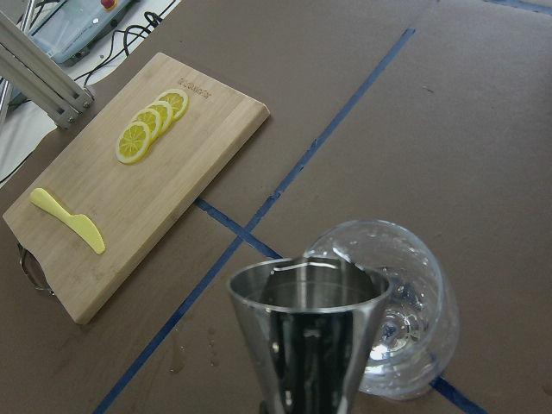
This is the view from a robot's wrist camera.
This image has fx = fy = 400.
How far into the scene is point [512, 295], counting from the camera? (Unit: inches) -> 12.7 inches
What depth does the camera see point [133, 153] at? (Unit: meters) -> 0.518 meters
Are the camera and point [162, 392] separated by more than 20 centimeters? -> Yes
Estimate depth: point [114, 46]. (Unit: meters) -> 0.877 meters
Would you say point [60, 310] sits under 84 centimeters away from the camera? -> Yes
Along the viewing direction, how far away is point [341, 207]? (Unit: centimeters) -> 41.1 centimeters
